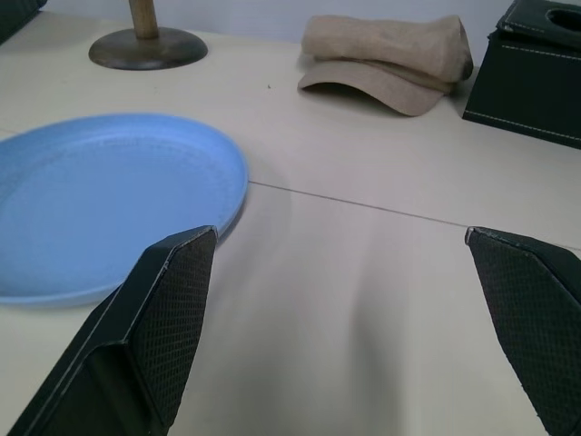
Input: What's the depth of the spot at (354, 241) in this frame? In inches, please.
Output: 9.5
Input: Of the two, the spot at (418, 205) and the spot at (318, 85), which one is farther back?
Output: spot at (318, 85)
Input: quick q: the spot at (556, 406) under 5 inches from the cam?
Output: Yes.
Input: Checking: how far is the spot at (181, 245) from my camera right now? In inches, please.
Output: 3.1
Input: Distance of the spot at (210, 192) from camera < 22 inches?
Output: Yes.
